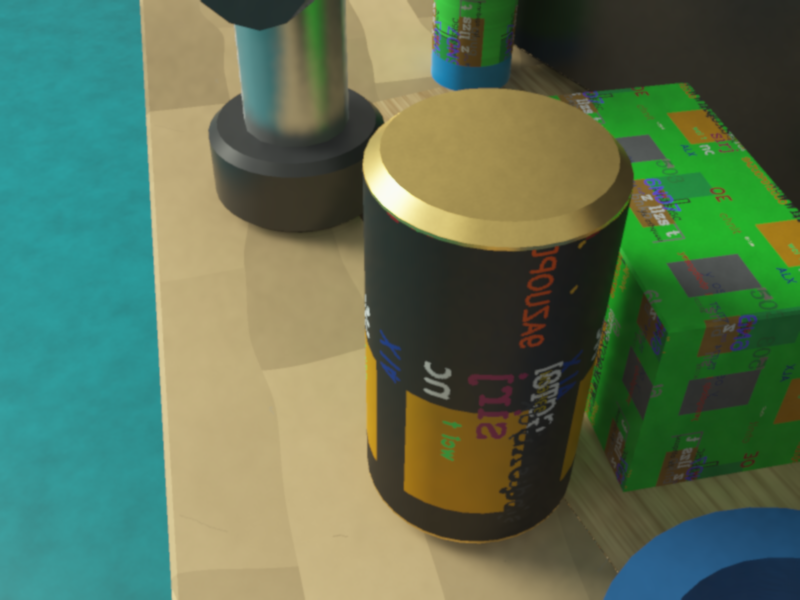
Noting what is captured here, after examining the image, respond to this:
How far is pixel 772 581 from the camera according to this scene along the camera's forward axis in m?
0.24

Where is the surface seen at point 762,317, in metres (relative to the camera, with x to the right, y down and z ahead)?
(0.099, 0.005, 0.261)

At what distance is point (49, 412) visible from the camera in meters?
1.29

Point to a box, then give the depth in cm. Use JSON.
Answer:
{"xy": [695, 300], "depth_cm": 26.5}

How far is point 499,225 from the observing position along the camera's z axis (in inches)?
8.23

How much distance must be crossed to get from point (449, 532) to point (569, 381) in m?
0.07

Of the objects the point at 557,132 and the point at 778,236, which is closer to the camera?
the point at 557,132

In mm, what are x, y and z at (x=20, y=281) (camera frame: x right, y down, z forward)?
(-593, -29, 1486)

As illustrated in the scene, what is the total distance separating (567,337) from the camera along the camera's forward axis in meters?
0.23

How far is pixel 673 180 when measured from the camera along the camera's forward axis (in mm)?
308

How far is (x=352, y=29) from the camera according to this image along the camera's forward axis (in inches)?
21.33

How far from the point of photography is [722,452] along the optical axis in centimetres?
30.0

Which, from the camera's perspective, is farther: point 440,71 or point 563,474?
point 440,71

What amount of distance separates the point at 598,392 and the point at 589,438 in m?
0.02

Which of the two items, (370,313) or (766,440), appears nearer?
(370,313)

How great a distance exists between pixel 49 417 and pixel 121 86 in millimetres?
886

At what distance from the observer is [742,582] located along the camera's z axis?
0.783 feet

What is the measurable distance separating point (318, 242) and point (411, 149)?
0.17m
